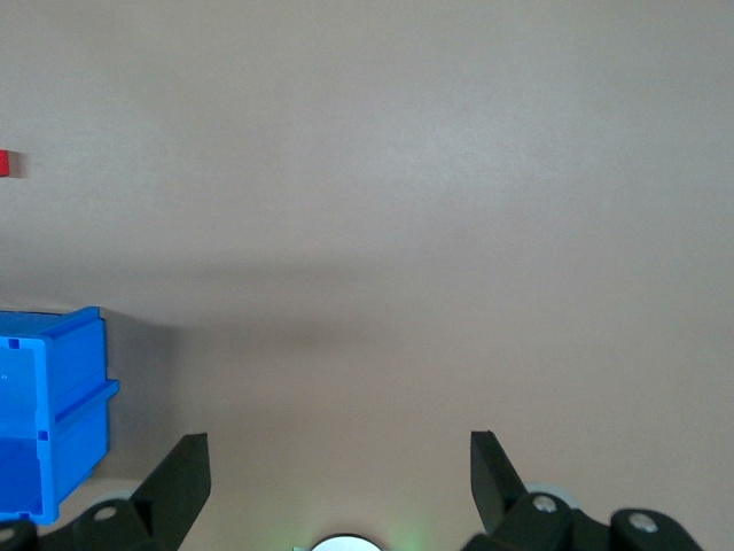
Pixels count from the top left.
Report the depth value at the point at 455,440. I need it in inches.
27.2 in.
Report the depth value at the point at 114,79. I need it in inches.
24.2 in.
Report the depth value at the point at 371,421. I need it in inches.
27.2 in.
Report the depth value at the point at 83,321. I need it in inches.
24.8 in.
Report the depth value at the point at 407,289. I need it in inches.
25.7 in.
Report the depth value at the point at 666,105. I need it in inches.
23.5 in.
